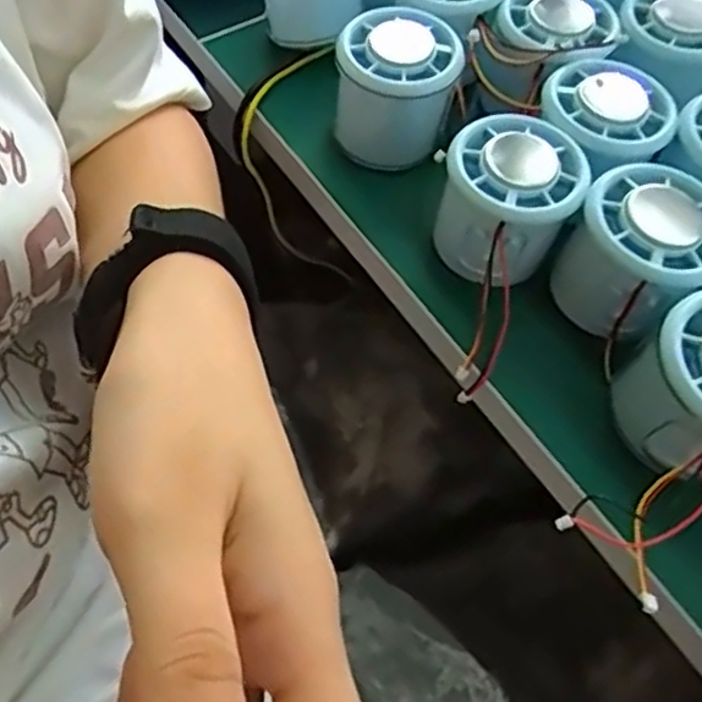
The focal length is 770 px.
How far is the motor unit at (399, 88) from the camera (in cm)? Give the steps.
Edges: (397, 6), (397, 171)
True size ≈ 7.9 cm
Size in pixels = 171 − 6 = 165 px
Distance = focal length × true size / size in pixels = 770 × 7.9 / 165 = 36.9 cm
